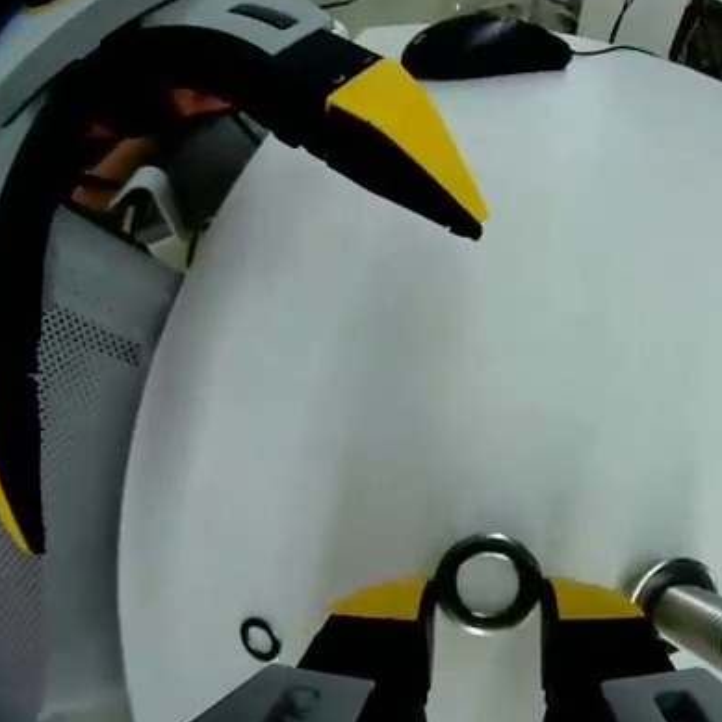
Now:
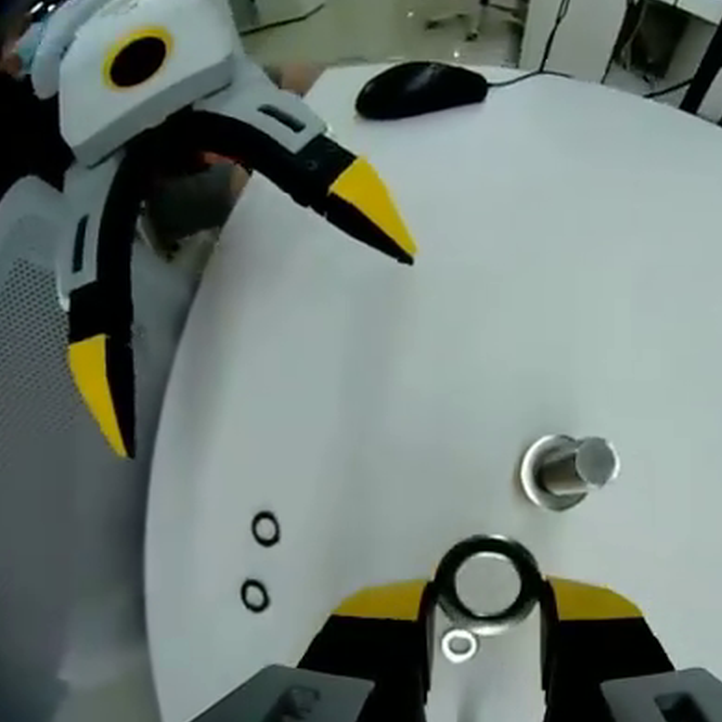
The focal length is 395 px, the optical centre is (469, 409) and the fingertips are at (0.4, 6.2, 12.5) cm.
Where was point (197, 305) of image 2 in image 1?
[181, 298]
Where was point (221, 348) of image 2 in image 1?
[209, 343]
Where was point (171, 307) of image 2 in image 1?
[148, 312]
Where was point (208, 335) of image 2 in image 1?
[194, 328]
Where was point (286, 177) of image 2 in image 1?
[268, 98]
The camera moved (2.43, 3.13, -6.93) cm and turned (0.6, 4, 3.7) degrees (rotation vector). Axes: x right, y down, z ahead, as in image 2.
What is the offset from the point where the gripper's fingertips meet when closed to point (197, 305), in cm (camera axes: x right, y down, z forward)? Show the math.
Match in image 1: (181, 298)
Lens distortion: noticeable, but triangulation still works here
Corrected for the turn = (181, 298) rotated by (-0.6, -4, -3.7) degrees = (130, 317)
Disparity in x = 130 - 197 = -67 px
Pixels from centre = 130 - 469 = -339 px
Depth = (focal length * move right - pixels from centre * move ahead) / disparity = (395 * 2.43 - (-339) * (-6.93)) / (-67) = (959.85 - 2349.27) / (-67) = -1389.42 / (-67) = 20.7 cm
Right of the camera ≈ -17.8 cm
Down from the camera ≈ -6.8 cm
Offset = (right, down, depth) - fingertips = (-17.8, -6.8, 20.7) - (0.4, 6.2, 12.5) = (-18.2, -13.0, 8.2) cm
Between the fingers? no
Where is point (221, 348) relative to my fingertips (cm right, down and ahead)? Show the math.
Match in image 1: (209, 343)
Lens distortion: noticeable, but triangulation still works here
Corrected for the turn = (209, 343) rotated by (-0.6, -4, -3.7) degrees = (164, 363)
Disparity in x = 164 - 221 = -57 px
Pixels from centre = 164 - 469 = -305 px
Depth = (focal length * move right - pixels from centre * move ahead) / disparity = (395 * 2.43 - (-305) * (-6.93)) / (-57) = (959.85 - 2113.65) / (-57) = -1153.8 / (-57) = 20.2 cm
Right of the camera ≈ -14.9 cm
Down from the camera ≈ -3.7 cm
Offset = (right, down, depth) - fingertips = (-14.9, -3.7, 20.2) - (0.4, 6.2, 12.5) = (-15.3, -9.9, 7.7) cm
Between the fingers? no
